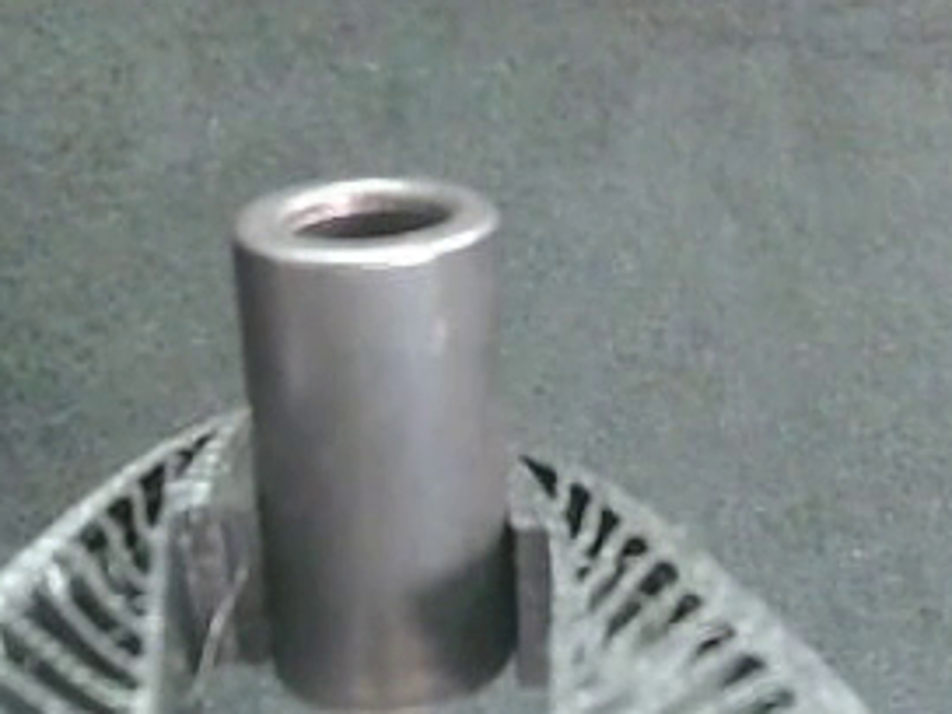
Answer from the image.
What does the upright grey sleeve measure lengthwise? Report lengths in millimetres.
39 millimetres

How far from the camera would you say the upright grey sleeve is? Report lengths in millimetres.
110 millimetres

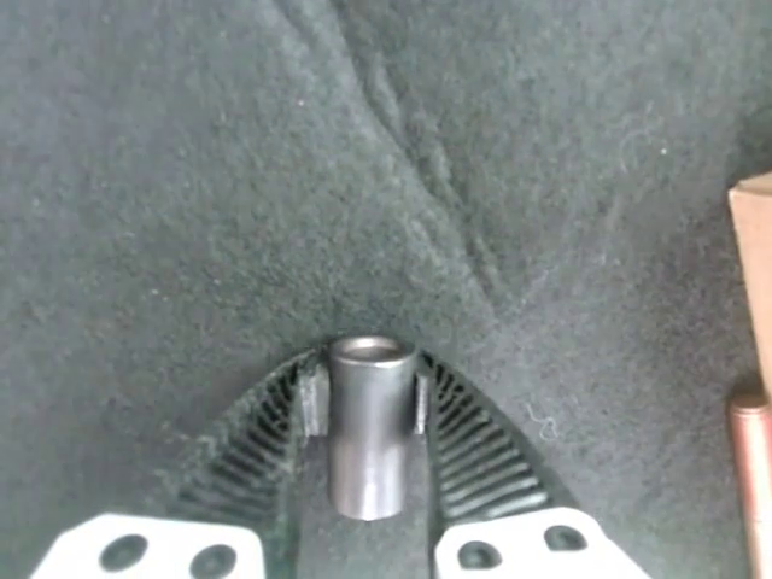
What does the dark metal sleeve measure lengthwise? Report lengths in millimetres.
41 millimetres

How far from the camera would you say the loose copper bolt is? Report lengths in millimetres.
159 millimetres

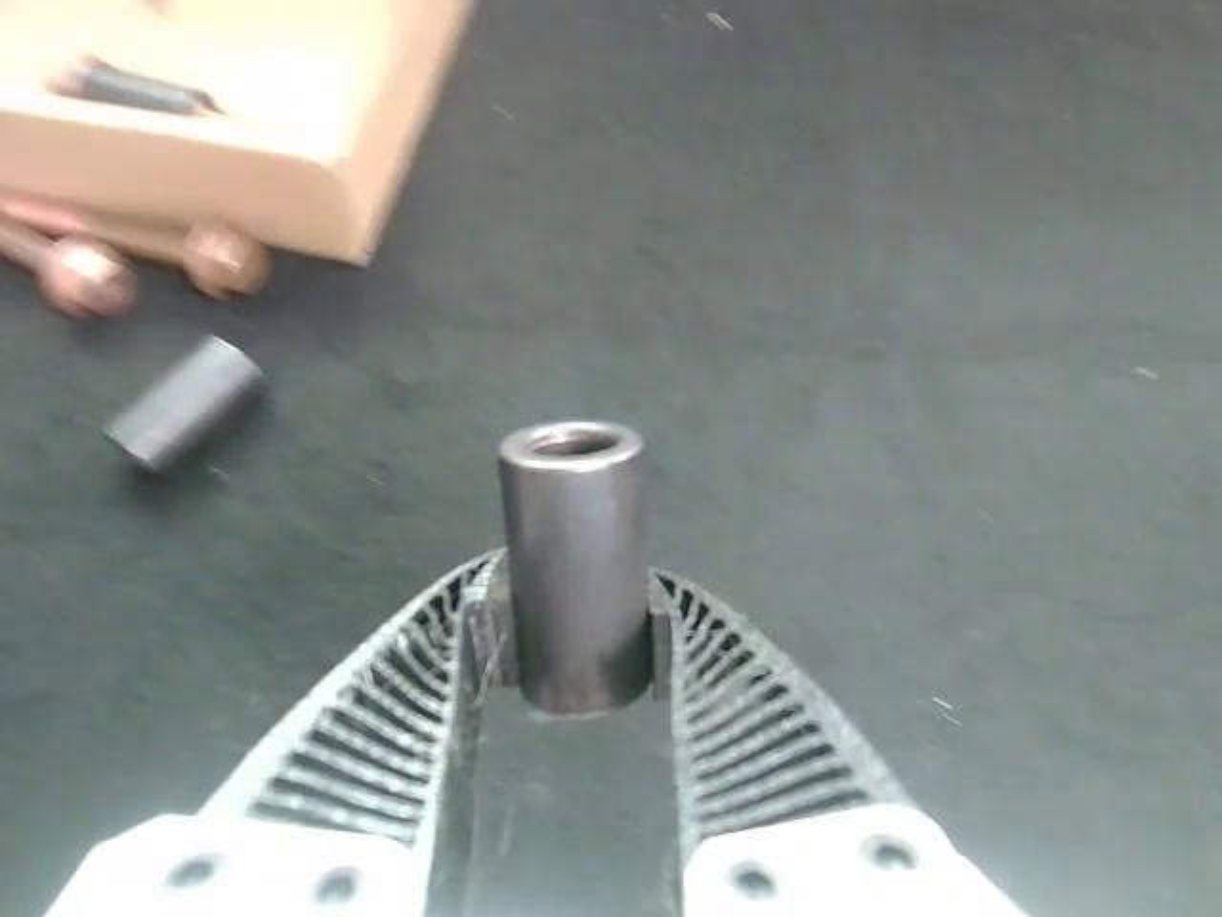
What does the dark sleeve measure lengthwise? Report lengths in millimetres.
39 millimetres

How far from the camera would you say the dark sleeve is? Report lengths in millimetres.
110 millimetres

